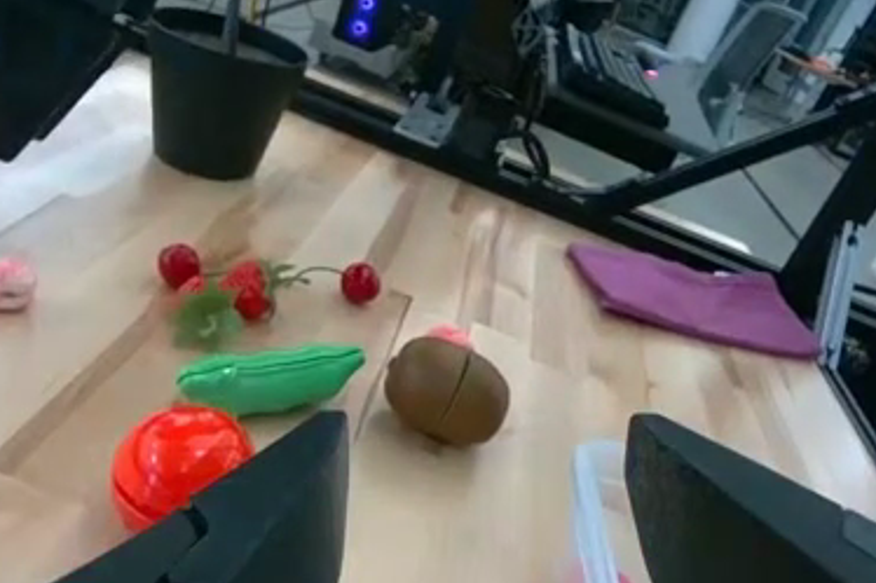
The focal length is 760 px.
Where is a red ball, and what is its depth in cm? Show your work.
Position in the image: (188, 446)
Edge pixels: (114, 499), (230, 415)
Size in the image = sqrt((230 - 114)**2 + (499 - 415)**2) = 143 px
Real size ~ 5.3 cm
Distance = focal length * real size / size in the image = 760 * 5.3 / 143 = 28.2 cm
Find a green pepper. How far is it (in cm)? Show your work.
Position in the image: (265, 382)
Edge pixels: (182, 390), (352, 372)
Size in the image = sqrt((352 - 182)**2 + (390 - 372)**2) = 171 px
Real size ~ 8.5 cm
Distance = focal length * real size / size in the image = 760 * 8.5 / 171 = 37.8 cm
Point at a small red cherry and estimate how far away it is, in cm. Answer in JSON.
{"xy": [359, 277], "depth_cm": 48.9}
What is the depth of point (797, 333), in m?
0.70
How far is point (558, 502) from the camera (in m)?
0.39
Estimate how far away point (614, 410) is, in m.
0.49
